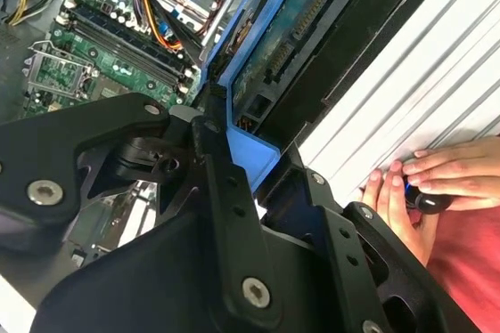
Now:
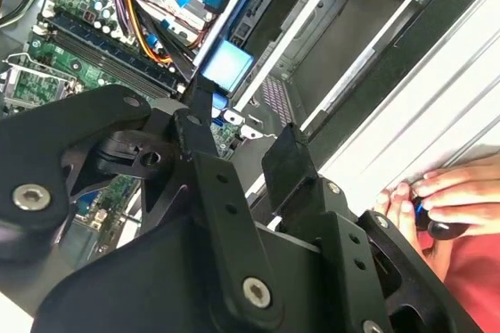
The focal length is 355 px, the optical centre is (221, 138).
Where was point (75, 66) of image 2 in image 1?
[92, 53]
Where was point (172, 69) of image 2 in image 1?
[180, 56]
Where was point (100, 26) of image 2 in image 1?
[116, 16]
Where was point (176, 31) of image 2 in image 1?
[184, 21]
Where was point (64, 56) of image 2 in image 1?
[83, 44]
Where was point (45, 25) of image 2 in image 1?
[67, 15]
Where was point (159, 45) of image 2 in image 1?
[169, 33]
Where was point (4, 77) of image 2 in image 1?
[29, 62]
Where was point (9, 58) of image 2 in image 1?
[34, 45]
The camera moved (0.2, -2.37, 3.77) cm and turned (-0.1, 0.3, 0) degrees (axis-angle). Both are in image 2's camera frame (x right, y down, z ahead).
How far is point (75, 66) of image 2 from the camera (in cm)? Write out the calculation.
Same point in image 1: (92, 53)
Lens distortion: small
With the camera's turn undone = (92, 53) rotated by (0.1, -0.3, 0) degrees = (90, 52)
Parallax in x = 90 − 75 = 15 px
Pixels from centre = 90 − 221 = -131 px
Depth = (focal length × move right − pixels from centre × move ahead) / parallax = (355 × 0.2 − (-131) × 3.77) / 15 = (71 − (-493.87)) / 15 = 564.87 / 15 = 37.7 cm
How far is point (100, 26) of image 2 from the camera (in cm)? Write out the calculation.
Same point in image 1: (116, 16)
Lens distortion: small
With the camera's turn undone = (116, 16) rotated by (0.1, -0.3, 0) degrees = (114, 15)
Parallax in x = 114 − 100 = 14 px
Pixels from centre = 114 − 221 = -107 px
Depth = (focal length × move right − pixels from centre × move ahead) / parallax = (355 × 0.2 − (-107) × 3.77) / 14 = (71 − (-403.39)) / 14 = 474.39 / 14 = 33.9 cm
